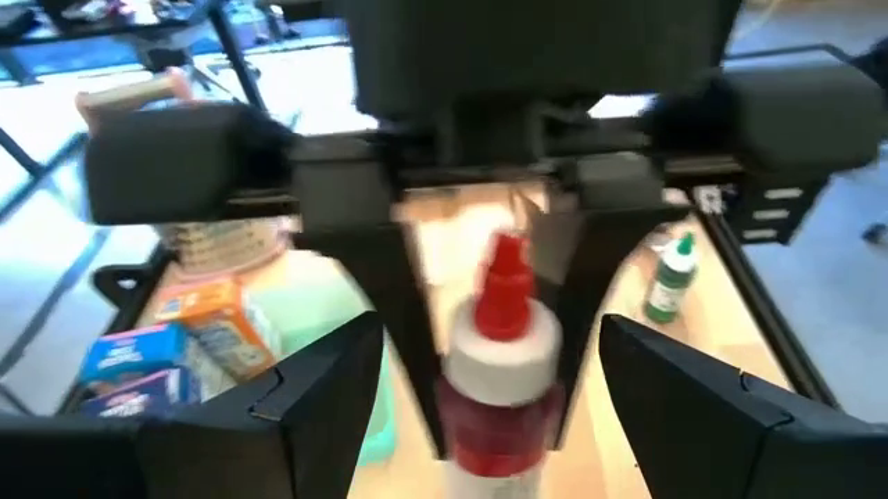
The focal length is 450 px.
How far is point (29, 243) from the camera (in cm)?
203.8
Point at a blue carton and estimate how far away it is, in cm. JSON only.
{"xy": [156, 394], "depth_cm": 33.8}
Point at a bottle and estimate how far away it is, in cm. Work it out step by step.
Location: (501, 394)
Opposite edges: (444, 365), (555, 365)
Size in pixels = 555 − 444 = 111 px
Physical size ≈ 2.7 cm
Depth = focal length × physical size ÷ size in pixels = 450 × 2.7 ÷ 111 = 10.9 cm
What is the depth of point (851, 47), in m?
2.479
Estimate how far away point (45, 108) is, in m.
2.928
